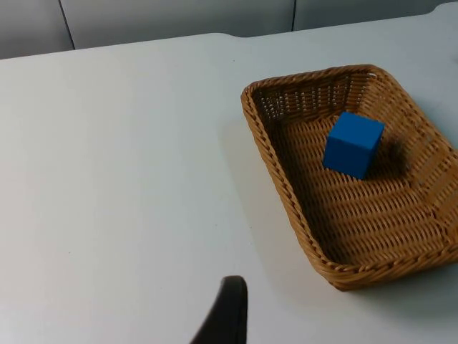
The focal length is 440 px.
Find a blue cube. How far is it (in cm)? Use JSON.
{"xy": [353, 139], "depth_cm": 49.7}
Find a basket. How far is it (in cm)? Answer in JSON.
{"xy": [385, 227], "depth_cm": 48.1}
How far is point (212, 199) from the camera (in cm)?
52.5
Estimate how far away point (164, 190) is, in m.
0.54
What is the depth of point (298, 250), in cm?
47.3
